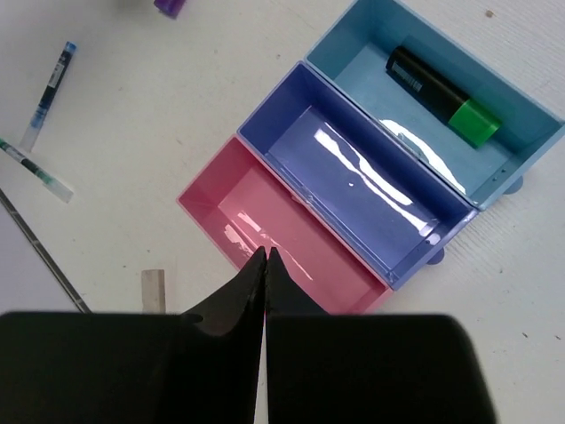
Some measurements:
Q: The light blue tray at column 531, row 117 is how far from the pink tray at column 304, row 241? Use a full sentence.
A: Taking depth into account, the pink tray at column 304, row 241 and the light blue tray at column 531, row 117 are 7.6 in apart.
Q: How long would a straight line from pixel column 38, row 299 to pixel column 437, row 286 be? Use a full sentence.
A: The 3D distance between pixel column 38, row 299 and pixel column 437, row 286 comes to 17.2 in.
Q: Of the light blue tray at column 531, row 117 and the pink tray at column 304, row 241, which has the smaller depth? Use a full sentence.
A: Of the light blue tray at column 531, row 117 and the pink tray at column 304, row 241, the lower depth value goes to the light blue tray.
Q: Pixel column 282, row 122 closer than pixel column 108, row 76? Write 1 for yes and 0 for no.
A: 1
Q: What distance is pixel column 389, row 183 from the camera at? Use a full sentence.
A: As far as I can tell, pixel column 389, row 183 is 12.0 in from the camera.
